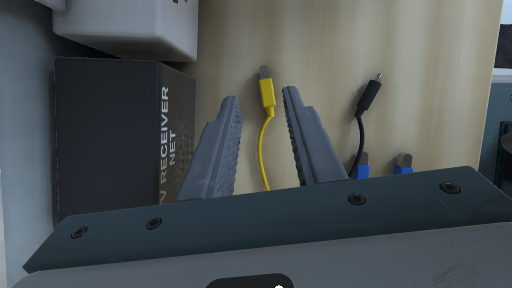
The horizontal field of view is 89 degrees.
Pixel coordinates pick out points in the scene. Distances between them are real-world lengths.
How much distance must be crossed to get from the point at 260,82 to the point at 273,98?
0.064 ft

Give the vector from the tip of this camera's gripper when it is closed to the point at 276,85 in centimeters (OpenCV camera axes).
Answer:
(1.6, -2.8, 5.6)

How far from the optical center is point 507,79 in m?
0.81

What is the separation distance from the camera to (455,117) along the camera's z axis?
0.25m

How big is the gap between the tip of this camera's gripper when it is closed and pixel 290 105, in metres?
0.04

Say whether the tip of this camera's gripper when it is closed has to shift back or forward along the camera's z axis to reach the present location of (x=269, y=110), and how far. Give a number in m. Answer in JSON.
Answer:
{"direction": "forward", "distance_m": 0.048}

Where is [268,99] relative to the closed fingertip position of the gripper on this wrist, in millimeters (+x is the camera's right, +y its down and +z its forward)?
(7, -12, 43)

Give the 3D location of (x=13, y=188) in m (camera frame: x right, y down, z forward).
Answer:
(-0.164, 0.030, 0.176)

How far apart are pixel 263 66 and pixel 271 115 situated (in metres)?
0.05

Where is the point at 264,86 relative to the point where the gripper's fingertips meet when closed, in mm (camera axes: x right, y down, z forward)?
(4, -24, 42)

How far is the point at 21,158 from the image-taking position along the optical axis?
18.0 cm

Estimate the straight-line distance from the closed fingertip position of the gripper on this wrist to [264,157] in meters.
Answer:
0.08

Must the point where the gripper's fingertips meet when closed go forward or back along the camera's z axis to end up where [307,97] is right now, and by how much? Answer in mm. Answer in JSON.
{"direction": "forward", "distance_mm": 54}

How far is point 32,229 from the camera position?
19.1 cm

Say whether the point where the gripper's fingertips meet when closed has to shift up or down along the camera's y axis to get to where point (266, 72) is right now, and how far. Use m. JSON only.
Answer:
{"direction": "up", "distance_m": 0.038}

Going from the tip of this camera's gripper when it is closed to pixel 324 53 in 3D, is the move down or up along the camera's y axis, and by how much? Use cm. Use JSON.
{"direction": "up", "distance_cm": 5.8}

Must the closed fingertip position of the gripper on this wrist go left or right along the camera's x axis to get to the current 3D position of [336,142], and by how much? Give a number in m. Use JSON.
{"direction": "right", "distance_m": 0.077}

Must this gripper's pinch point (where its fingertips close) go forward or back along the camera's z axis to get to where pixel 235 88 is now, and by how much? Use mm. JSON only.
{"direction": "forward", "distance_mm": 59}

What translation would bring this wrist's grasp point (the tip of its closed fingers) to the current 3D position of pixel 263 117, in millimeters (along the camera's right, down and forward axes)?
(3, 4, 60)
